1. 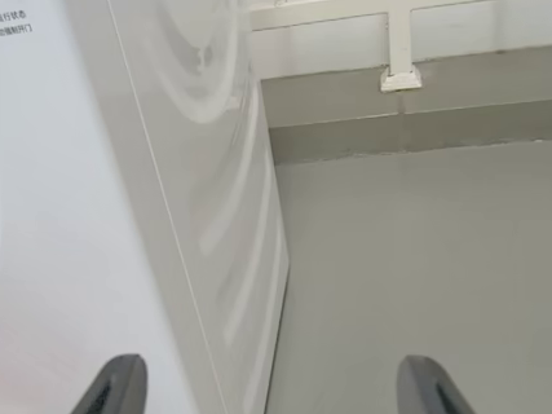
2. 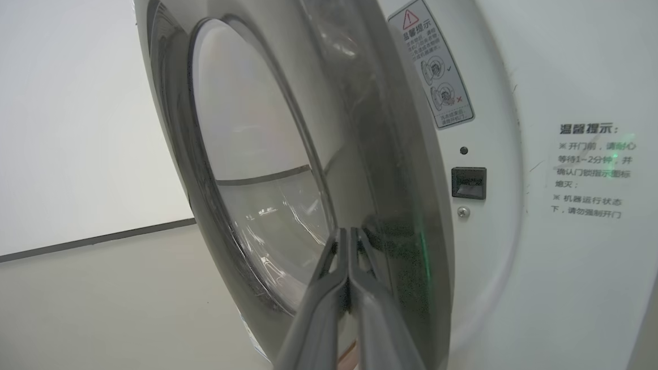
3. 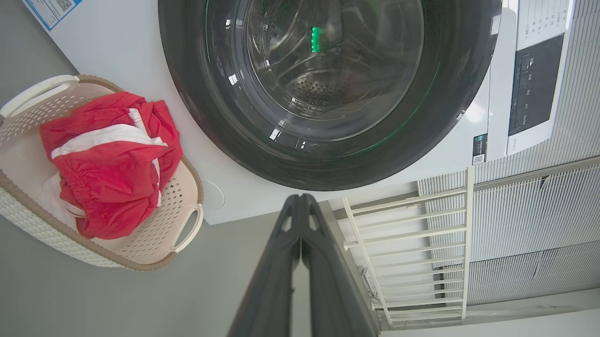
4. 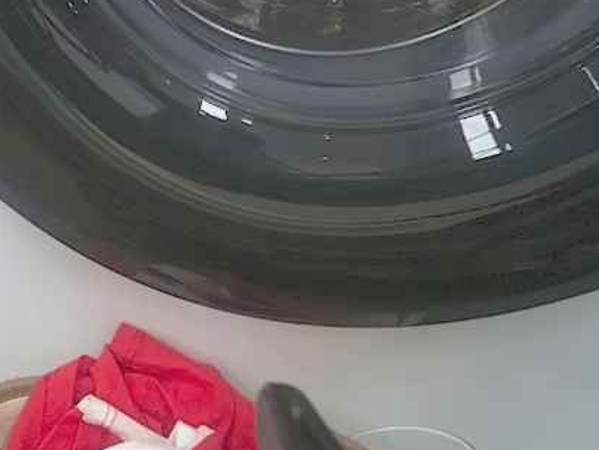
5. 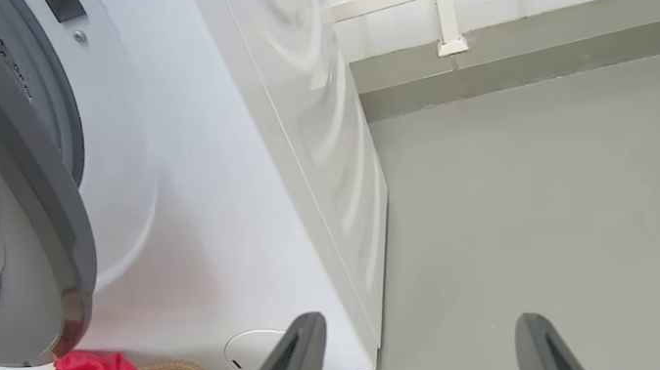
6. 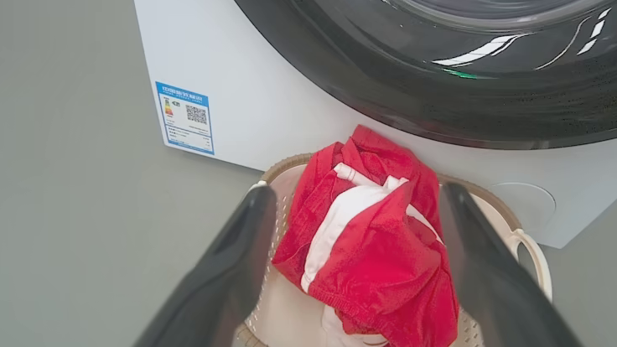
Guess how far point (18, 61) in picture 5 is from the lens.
Approx. 404 mm
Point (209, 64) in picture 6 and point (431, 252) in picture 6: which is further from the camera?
Point (209, 64) in picture 6
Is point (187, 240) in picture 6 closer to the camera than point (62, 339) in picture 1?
No
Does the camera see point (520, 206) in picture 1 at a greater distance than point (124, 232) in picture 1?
Yes
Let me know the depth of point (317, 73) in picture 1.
Approx. 1257 mm
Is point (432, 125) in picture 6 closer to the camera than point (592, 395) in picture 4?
Yes
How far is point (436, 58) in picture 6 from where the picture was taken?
Approx. 344 mm
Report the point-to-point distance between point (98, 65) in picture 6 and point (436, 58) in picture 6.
Approx. 596 mm
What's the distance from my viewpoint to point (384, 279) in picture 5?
Approx. 705 mm
